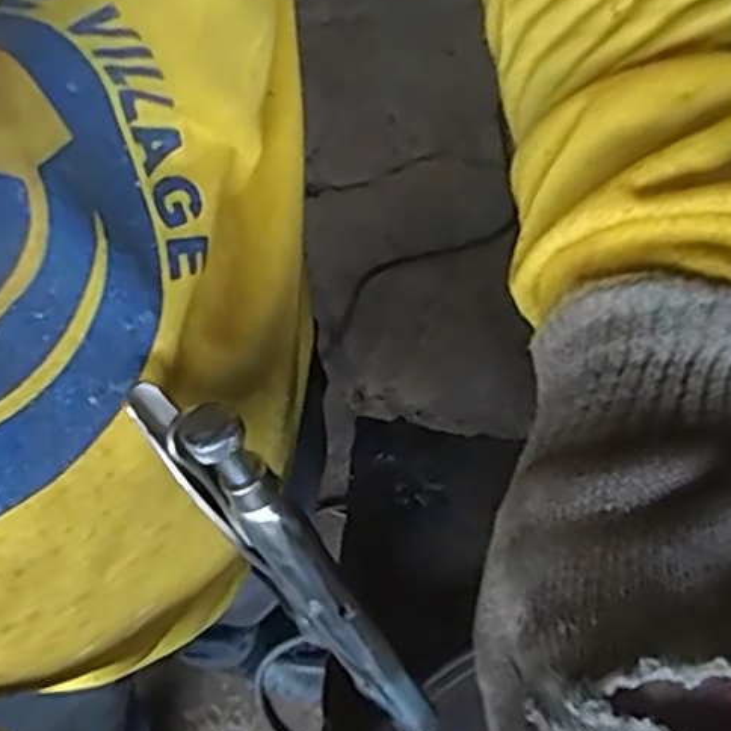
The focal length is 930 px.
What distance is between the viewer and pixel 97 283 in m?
0.231

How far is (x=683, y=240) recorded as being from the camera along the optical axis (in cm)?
22.1

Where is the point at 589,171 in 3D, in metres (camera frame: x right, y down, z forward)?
(0.057, -0.049, 0.238)

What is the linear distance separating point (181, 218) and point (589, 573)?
138 millimetres

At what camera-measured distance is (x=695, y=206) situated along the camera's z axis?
21.6cm

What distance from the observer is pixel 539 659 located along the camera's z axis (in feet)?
0.608

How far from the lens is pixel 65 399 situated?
237 millimetres

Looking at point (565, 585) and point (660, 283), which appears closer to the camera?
point (565, 585)

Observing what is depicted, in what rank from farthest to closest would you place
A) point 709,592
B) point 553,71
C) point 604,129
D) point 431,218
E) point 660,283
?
point 431,218 > point 553,71 > point 604,129 > point 660,283 > point 709,592

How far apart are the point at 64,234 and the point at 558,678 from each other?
150 millimetres

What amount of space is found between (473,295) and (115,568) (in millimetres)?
1216

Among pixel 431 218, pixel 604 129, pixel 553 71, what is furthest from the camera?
pixel 431 218

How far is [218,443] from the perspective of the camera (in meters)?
0.200

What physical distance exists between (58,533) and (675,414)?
0.530 ft

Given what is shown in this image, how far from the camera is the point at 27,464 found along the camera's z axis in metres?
0.236

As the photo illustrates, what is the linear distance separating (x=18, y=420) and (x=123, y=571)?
70mm

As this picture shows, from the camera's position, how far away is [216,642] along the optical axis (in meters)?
1.032

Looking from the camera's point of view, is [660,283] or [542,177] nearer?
[660,283]

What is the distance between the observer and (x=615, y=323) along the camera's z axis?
21.8cm

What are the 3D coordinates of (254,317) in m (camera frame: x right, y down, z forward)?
(-0.033, -0.014, 0.279)

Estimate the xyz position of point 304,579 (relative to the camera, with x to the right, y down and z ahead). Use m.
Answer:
(-0.016, 0.056, 0.243)

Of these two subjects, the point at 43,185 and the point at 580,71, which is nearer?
the point at 43,185

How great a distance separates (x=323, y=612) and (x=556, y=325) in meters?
0.101
